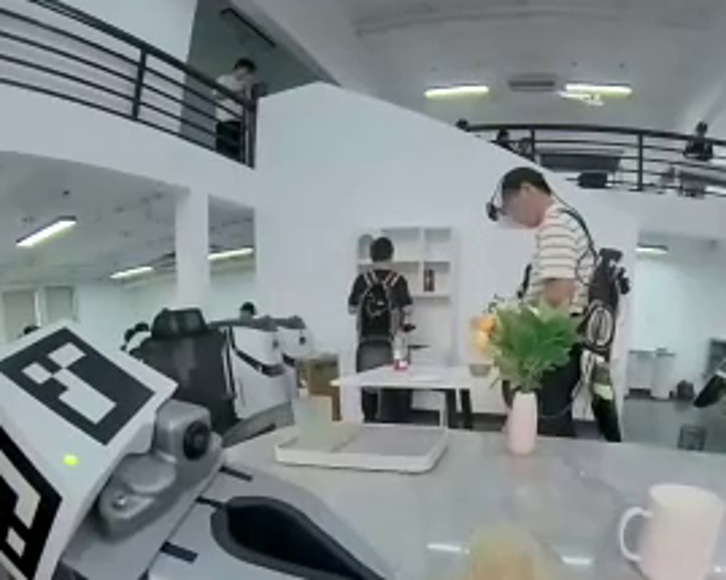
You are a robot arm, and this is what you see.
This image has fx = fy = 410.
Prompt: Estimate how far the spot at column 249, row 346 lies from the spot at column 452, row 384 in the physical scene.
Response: 2.26 metres

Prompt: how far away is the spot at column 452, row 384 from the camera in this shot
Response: 1.61 metres

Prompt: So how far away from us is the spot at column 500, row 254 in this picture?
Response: 3.65 metres

